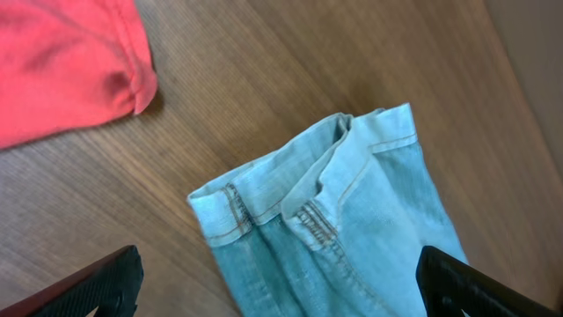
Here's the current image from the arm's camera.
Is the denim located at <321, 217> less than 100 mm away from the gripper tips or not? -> yes
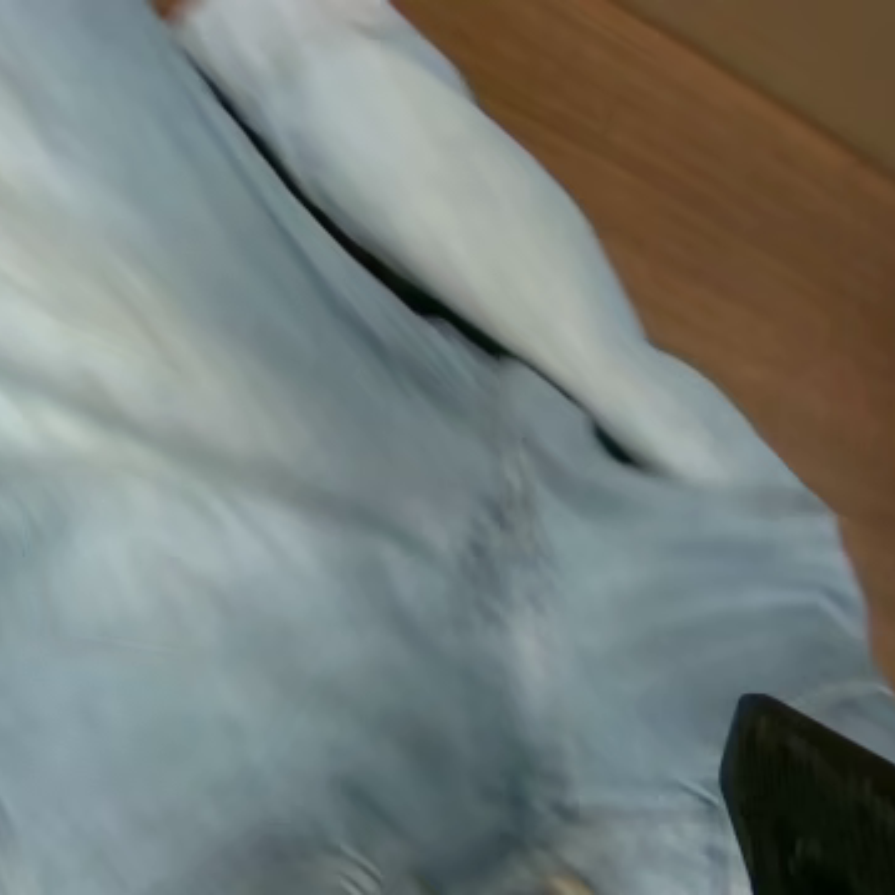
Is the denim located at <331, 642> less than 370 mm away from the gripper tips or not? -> yes
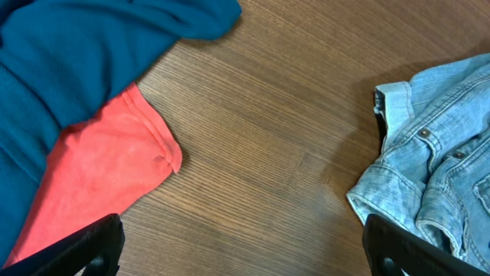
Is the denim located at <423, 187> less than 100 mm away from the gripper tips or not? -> no
